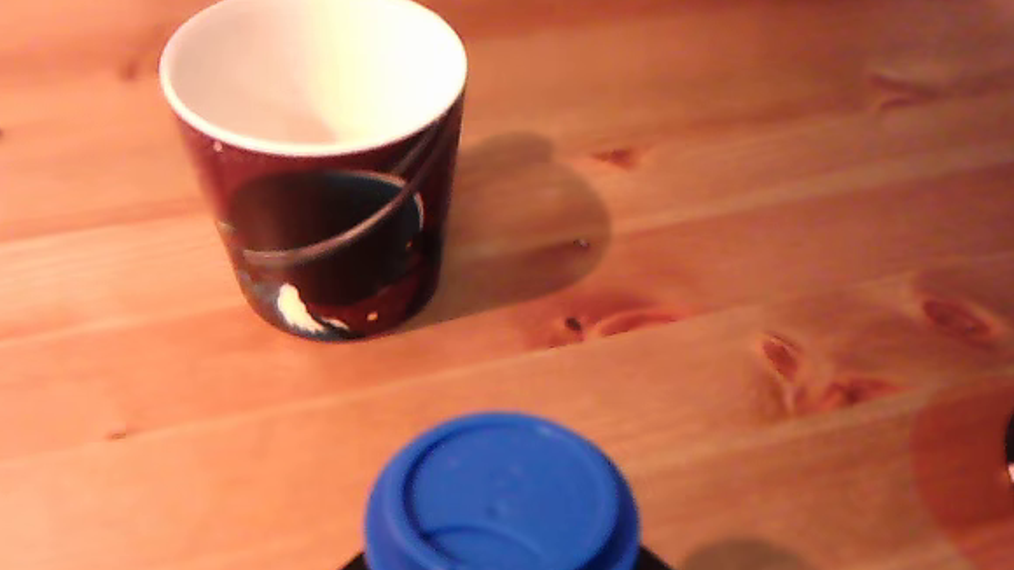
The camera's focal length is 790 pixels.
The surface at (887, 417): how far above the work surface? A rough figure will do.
Roughly 0 cm.

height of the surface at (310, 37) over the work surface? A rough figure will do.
Roughly 7 cm.

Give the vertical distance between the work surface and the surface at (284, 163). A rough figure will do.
Roughly 8 cm.

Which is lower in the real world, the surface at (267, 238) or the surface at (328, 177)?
The surface at (267, 238).

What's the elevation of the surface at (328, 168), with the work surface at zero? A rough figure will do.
Roughly 7 cm.

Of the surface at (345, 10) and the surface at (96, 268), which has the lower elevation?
The surface at (96, 268).

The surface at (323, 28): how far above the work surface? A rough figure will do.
Roughly 7 cm.

